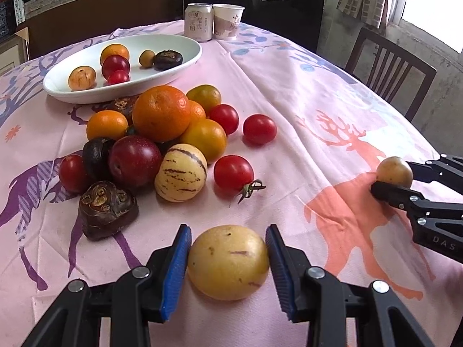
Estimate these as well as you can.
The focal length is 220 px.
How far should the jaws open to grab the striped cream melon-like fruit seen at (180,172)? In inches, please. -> ~1.3 inches
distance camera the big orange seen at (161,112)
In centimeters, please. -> ~14.7 centimeters
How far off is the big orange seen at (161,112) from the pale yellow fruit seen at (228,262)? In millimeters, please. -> ~108 millimeters
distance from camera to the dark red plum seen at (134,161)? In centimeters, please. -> ~13.8 centimeters
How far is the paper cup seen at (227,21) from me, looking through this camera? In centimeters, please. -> ~40.3 centimeters
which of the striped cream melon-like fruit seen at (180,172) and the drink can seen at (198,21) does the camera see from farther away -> The drink can
